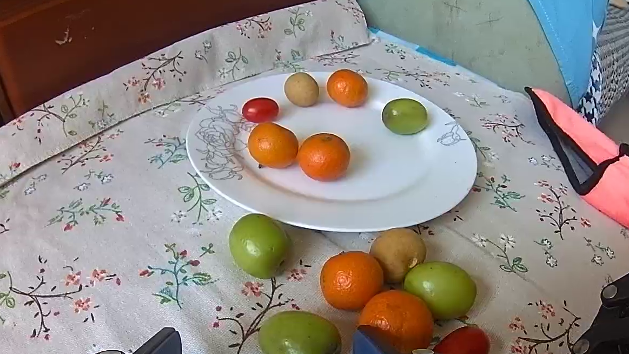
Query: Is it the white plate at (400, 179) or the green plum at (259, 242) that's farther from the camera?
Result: the white plate
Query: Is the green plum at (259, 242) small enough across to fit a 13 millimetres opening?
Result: no
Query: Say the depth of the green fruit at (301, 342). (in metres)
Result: 0.157 metres
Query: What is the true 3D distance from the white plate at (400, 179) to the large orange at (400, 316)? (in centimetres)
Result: 11.9 centimetres
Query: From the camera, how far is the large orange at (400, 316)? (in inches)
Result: 6.3 inches
